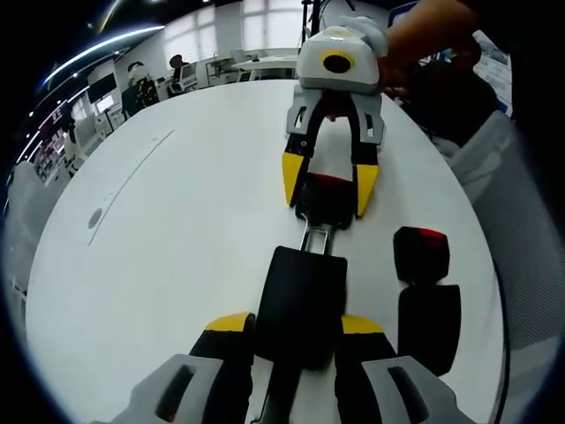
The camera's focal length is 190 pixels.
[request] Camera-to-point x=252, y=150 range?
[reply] 23.9 cm
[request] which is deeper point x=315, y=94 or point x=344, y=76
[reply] Point x=315, y=94
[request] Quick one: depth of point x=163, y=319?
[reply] 11.6 cm
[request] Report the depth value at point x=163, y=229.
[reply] 16.6 cm
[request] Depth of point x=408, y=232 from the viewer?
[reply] 13.5 cm
